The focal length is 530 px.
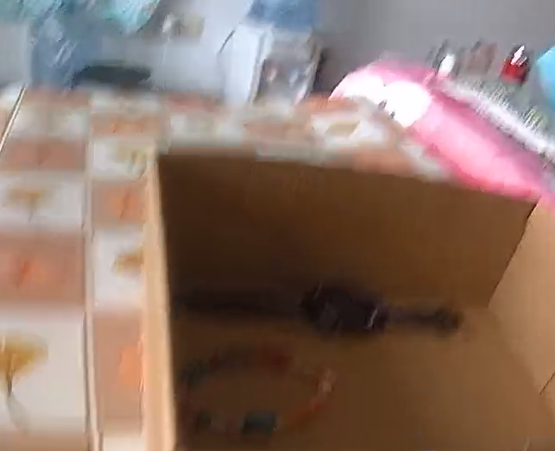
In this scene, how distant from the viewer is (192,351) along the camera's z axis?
0.32 metres

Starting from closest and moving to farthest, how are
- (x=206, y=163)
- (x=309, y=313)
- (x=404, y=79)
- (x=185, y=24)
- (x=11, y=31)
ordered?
(x=206, y=163)
(x=309, y=313)
(x=404, y=79)
(x=11, y=31)
(x=185, y=24)

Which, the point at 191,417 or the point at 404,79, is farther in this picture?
the point at 404,79

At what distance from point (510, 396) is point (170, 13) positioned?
1914 millimetres

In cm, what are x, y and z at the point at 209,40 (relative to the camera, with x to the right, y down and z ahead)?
(-25.3, -74.6, 202.5)

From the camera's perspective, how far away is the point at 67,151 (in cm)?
53.0

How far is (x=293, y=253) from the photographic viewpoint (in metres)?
0.38

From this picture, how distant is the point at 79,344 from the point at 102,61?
1767 millimetres

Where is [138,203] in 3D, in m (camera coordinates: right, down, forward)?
(-0.124, -0.021, 0.468)

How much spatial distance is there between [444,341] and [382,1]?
2.07 metres

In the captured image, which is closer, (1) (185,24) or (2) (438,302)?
(2) (438,302)

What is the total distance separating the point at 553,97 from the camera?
33.51 inches

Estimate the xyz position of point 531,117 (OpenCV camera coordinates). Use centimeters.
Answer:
(39.3, -18.0, 75.0)

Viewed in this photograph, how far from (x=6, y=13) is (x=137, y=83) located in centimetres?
63.2

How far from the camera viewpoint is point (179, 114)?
0.69 m

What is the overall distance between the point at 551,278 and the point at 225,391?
25.9 centimetres

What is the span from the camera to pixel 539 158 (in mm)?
722

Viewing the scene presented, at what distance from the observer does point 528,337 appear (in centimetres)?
38.2

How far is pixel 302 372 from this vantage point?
1.074 feet

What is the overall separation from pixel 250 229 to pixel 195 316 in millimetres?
69

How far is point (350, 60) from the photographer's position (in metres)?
2.24

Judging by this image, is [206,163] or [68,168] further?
[68,168]

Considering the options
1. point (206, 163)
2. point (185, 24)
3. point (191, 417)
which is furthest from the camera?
point (185, 24)
